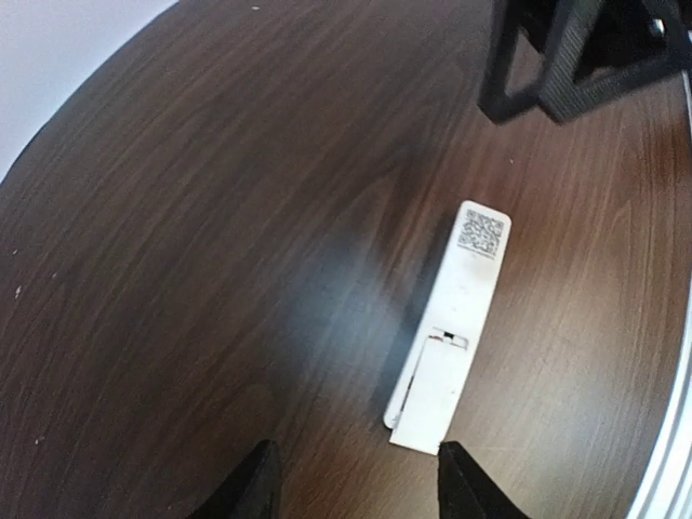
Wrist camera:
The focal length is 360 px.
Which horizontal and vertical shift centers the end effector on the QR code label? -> right: 3.0 inches and up: 0.7 inches
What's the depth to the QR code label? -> 8.6 inches
